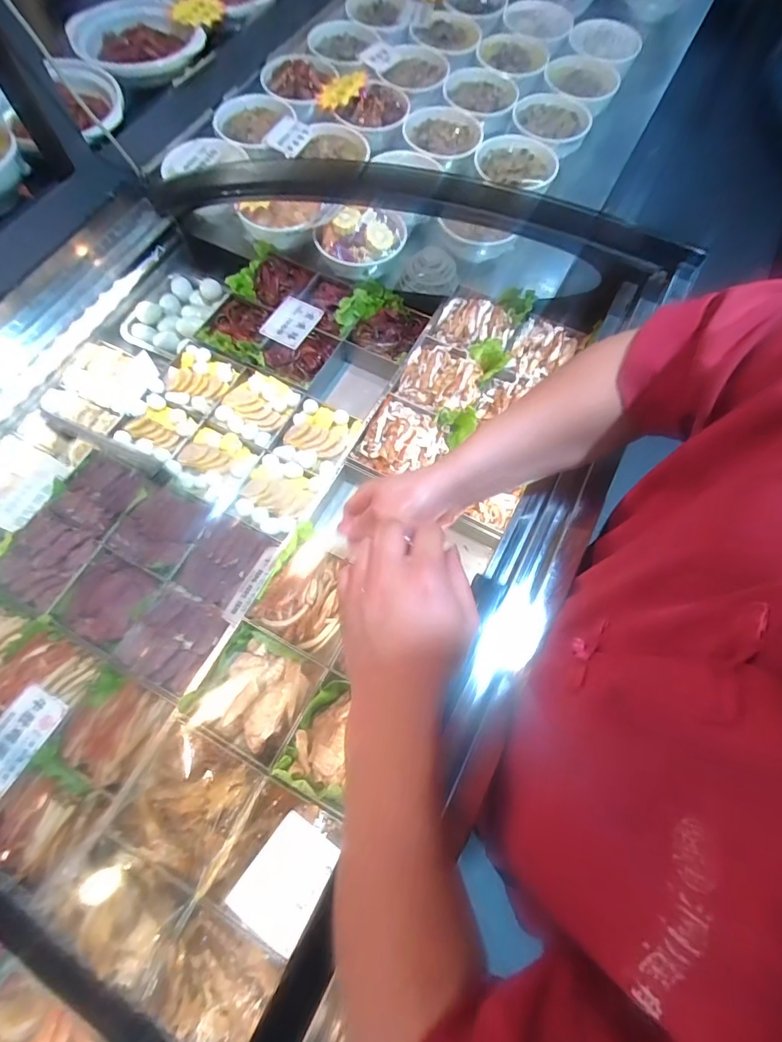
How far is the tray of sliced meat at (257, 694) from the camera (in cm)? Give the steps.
Edge pixels: (279, 642), (222, 742)
Actual size ≈ 13.3 cm
Size in pixels = √((279 − 222)² + (742 − 642)²) = 115 px
Focal length ≈ 460 px
Depth = focal length × actual size / size in pixels = 460 × 13.3 / 115 = 53.2 cm
